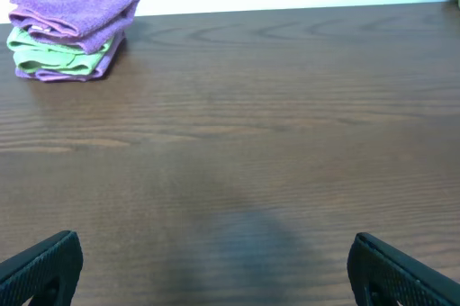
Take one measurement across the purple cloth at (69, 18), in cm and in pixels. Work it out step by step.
Physical size ≈ 15.6 cm
Edge pixels: (10, 18), (132, 18)
Size in pixels = 132 - 10 = 122 px
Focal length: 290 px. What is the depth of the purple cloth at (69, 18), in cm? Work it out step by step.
Depth = focal length × physical size / size in pixels = 290 × 15.6 / 122 = 37.1 cm
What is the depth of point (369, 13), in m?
0.573
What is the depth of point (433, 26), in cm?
53.4
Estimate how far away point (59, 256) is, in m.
0.084
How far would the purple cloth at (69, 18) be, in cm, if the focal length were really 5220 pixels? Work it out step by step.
Depth = focal length × physical size / size in pixels = 5220 × 15.6 / 122 = 667.5 cm
